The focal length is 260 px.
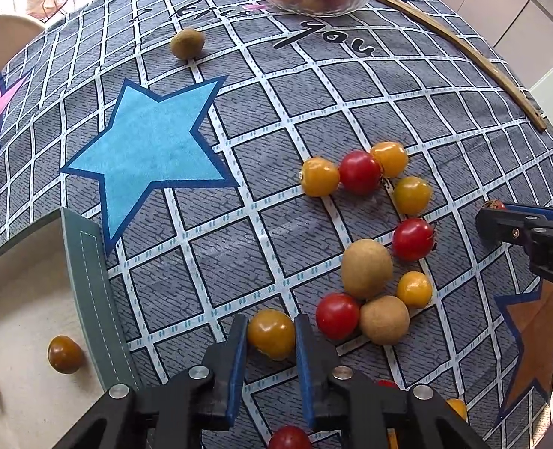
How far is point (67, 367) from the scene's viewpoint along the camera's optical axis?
0.094 m

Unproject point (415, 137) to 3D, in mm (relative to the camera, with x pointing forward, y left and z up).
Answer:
(149, -90, 59)

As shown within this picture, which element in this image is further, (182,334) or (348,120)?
(348,120)

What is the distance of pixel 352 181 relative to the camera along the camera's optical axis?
0.414ft

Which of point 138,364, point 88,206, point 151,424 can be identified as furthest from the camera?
point 88,206

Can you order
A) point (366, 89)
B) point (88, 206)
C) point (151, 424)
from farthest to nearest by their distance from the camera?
point (366, 89)
point (88, 206)
point (151, 424)

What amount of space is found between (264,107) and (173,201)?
0.258 ft

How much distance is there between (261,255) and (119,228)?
8.3 cm

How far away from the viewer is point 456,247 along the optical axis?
133 millimetres

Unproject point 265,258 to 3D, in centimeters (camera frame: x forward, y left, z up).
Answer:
(13.0, 0.5, -1.7)

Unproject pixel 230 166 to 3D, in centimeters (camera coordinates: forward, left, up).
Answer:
(14.2, 2.5, 3.2)

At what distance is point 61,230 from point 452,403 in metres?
0.242

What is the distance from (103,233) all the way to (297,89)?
149 millimetres

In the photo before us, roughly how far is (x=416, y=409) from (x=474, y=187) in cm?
15.4

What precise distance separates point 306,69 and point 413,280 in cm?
14.9

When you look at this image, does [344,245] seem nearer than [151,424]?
No

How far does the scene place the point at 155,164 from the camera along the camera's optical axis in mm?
142

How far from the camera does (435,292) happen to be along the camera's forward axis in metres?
0.125

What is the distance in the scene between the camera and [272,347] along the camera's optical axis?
0.102 metres

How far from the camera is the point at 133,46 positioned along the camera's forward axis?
0.576 ft

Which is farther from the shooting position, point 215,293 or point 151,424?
point 215,293

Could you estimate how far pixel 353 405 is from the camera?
58mm

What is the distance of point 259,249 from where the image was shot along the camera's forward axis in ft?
0.429
